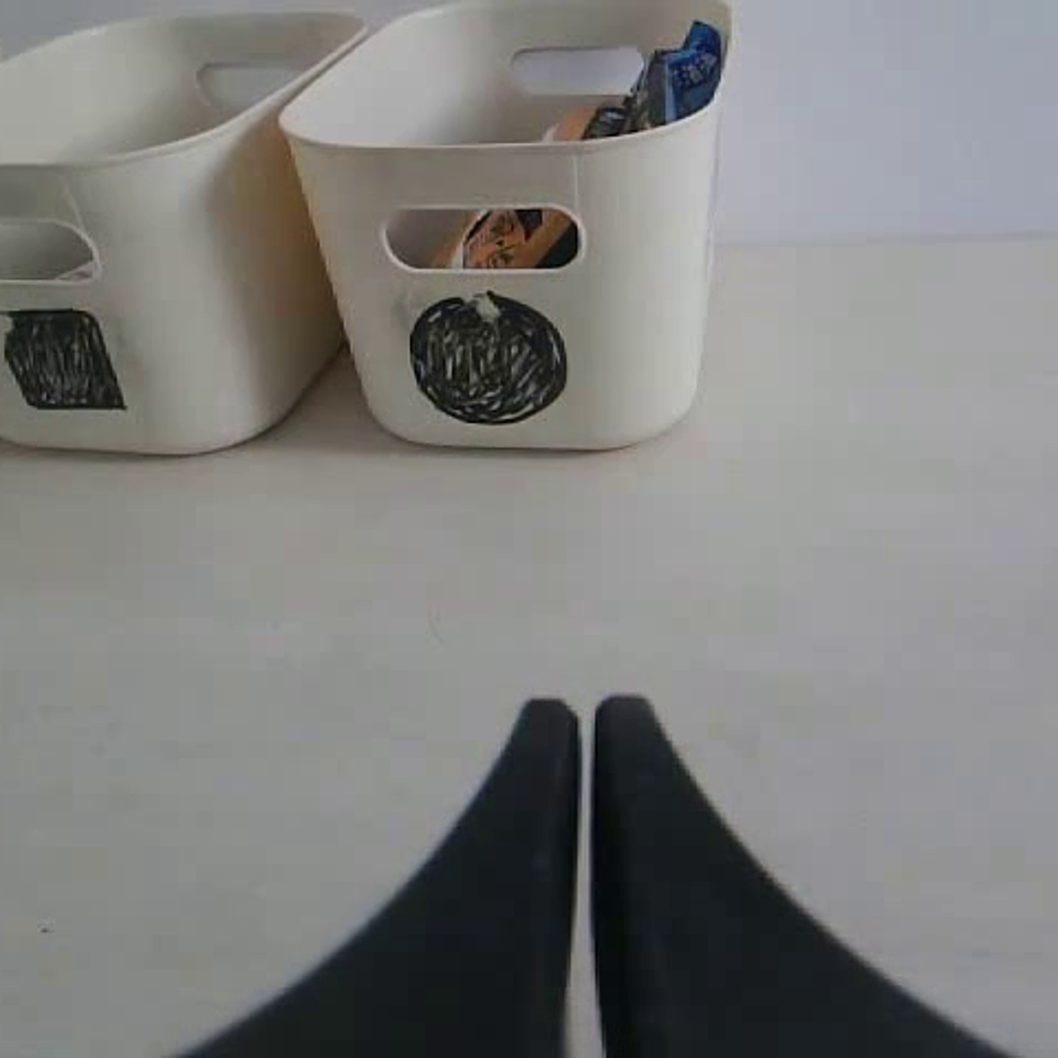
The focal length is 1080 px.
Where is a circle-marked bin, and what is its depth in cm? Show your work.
Location: (609, 329)
Edge pixels: (318, 224), (713, 224)
Span in pixels = 713 − 318 = 395 px
Real span ≈ 16.2 cm
Distance from the camera = focal length × real span ÷ span in pixels = 1080 × 16.2 ÷ 395 = 44.3 cm
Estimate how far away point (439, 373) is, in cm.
46.6
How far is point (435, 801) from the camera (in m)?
0.335
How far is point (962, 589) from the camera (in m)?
0.396
